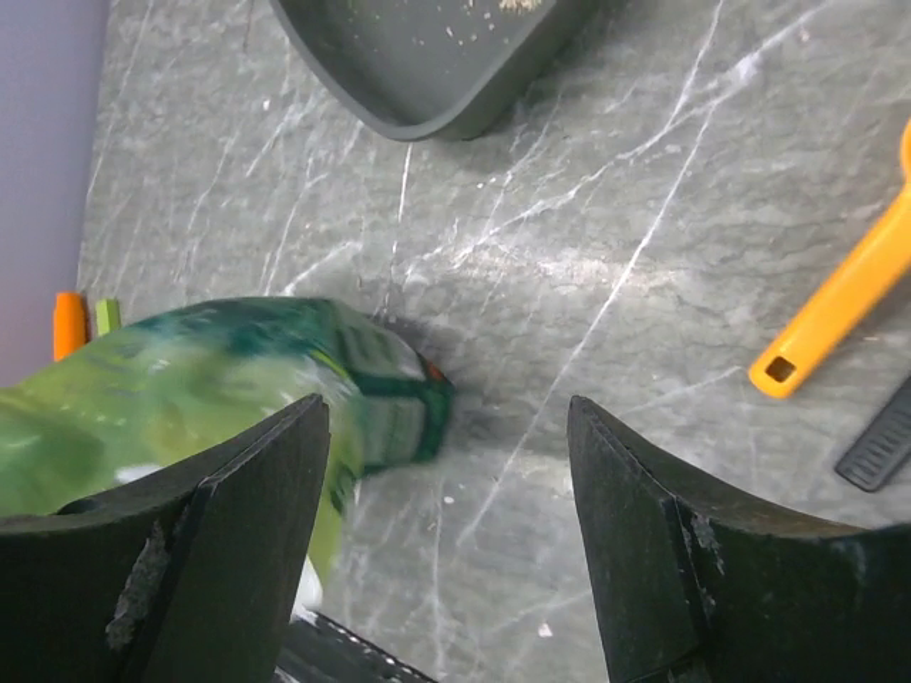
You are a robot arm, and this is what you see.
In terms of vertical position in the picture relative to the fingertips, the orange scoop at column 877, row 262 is further up.
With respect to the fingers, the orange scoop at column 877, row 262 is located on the right.
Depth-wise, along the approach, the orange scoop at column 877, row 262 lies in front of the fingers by 10.6 cm.
